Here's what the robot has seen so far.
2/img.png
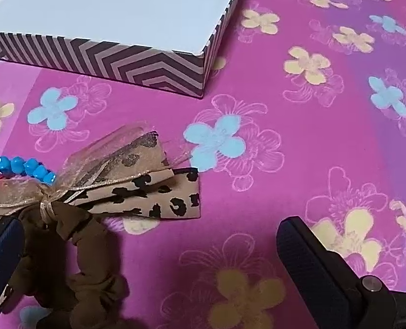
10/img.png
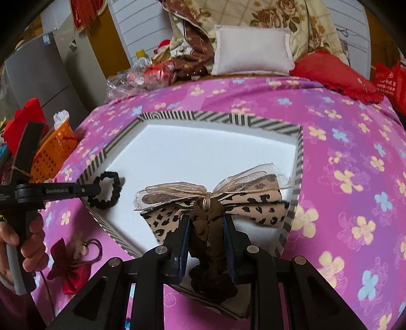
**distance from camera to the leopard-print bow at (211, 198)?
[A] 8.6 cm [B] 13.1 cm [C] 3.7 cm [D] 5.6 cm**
B

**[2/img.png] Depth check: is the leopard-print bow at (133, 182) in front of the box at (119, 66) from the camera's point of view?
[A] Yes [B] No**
A

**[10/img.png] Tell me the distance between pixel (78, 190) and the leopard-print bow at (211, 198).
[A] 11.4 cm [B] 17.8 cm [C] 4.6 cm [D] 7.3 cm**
B

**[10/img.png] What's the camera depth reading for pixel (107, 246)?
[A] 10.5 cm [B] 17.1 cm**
B

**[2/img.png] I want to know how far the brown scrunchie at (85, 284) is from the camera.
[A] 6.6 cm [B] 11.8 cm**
B

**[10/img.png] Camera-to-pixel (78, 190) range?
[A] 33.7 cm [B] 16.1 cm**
B

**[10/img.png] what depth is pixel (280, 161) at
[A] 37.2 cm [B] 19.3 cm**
B

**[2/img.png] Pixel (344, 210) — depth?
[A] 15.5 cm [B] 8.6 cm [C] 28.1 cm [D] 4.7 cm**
A

